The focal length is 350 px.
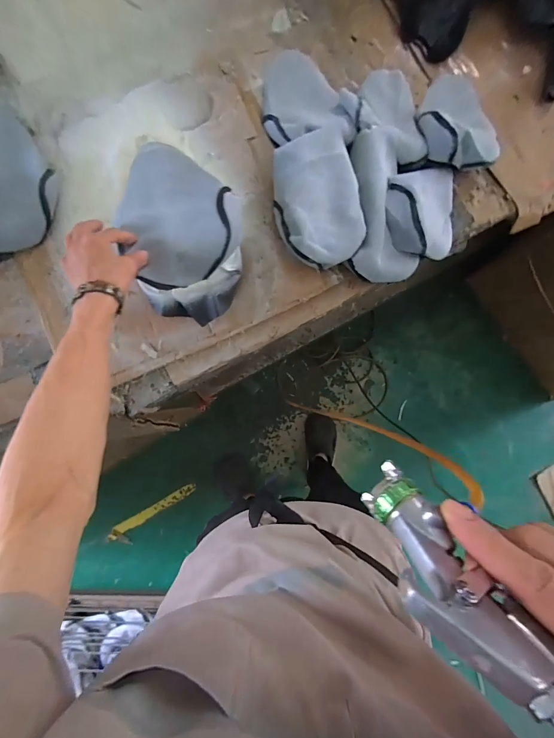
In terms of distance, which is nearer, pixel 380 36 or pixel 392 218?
pixel 392 218

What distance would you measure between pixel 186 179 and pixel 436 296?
1240 mm

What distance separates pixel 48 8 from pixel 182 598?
104.8 centimetres

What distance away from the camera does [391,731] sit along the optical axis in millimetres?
234

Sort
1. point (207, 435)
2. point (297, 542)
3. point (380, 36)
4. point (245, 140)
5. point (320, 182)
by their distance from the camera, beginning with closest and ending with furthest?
1. point (297, 542)
2. point (320, 182)
3. point (245, 140)
4. point (380, 36)
5. point (207, 435)

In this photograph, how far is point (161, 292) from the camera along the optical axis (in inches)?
25.49

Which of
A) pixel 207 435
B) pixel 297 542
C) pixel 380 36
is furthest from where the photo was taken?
pixel 207 435

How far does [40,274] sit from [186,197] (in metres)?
0.375

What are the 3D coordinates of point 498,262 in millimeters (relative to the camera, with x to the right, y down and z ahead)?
(833, -399, 1309)

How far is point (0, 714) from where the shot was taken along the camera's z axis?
174 millimetres

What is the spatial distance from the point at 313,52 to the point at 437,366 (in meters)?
1.199

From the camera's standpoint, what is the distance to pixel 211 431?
1.418m

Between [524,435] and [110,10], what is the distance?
6.075ft

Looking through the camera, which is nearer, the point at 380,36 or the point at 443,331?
the point at 380,36

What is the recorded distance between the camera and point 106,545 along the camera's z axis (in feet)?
4.465

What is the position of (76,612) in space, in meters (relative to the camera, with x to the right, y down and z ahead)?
(-0.684, 0.833, 1.190)

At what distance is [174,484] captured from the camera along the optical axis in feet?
4.599

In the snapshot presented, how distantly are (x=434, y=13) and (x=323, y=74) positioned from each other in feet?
1.157

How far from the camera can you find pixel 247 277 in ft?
2.316

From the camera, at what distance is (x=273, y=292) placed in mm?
707

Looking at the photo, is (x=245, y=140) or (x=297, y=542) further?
(x=245, y=140)

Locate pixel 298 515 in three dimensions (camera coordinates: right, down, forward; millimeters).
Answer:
(31, 213, 508)

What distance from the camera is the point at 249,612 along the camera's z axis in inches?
13.65
